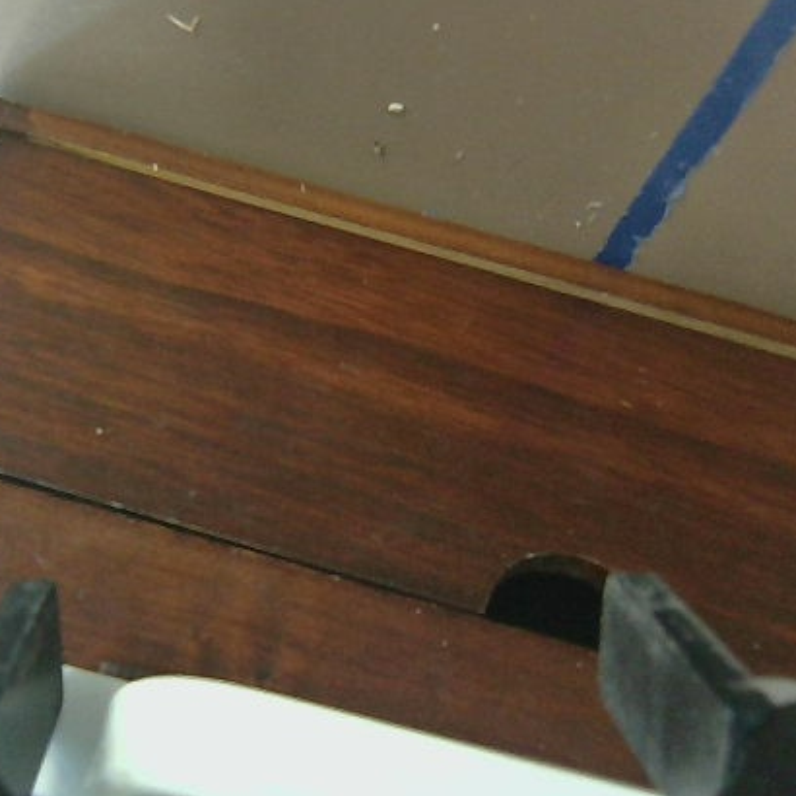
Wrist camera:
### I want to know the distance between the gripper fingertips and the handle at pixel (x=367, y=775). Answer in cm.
3.8 centimeters

